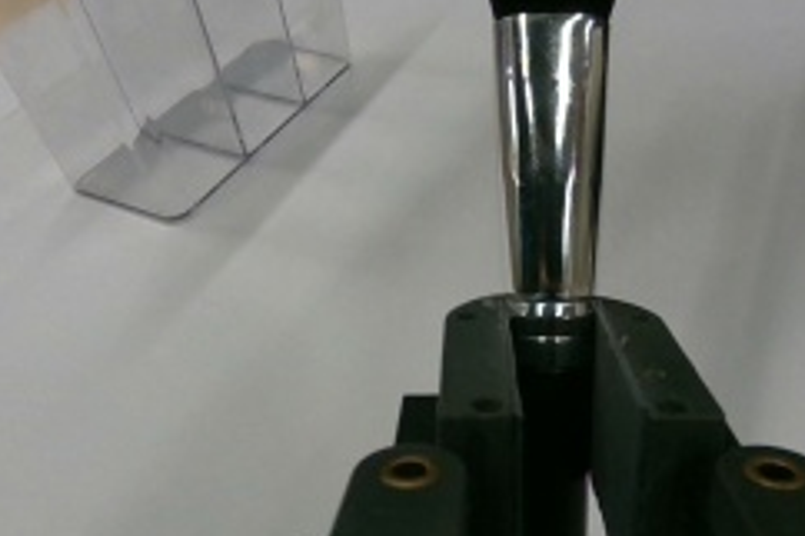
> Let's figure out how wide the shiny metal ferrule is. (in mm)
11
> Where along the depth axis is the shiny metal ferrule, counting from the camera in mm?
81
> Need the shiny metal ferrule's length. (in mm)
34
